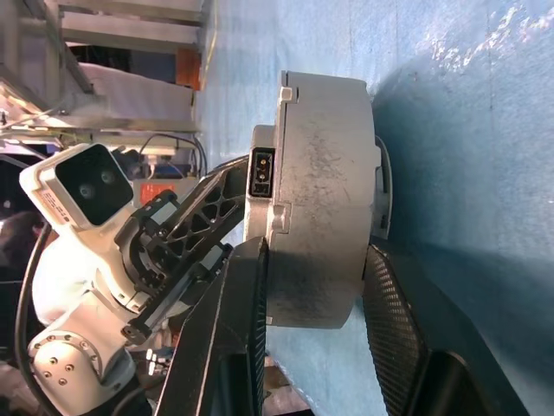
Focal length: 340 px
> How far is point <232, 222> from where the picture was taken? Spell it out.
sixteen centimetres
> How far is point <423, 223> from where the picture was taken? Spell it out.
eleven centimetres
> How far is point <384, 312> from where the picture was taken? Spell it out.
eight centimetres
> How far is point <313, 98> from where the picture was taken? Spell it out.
ten centimetres
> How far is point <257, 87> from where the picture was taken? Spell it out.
thirty-three centimetres
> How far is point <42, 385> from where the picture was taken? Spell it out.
twenty-three centimetres
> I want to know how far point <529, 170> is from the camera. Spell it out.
eight centimetres
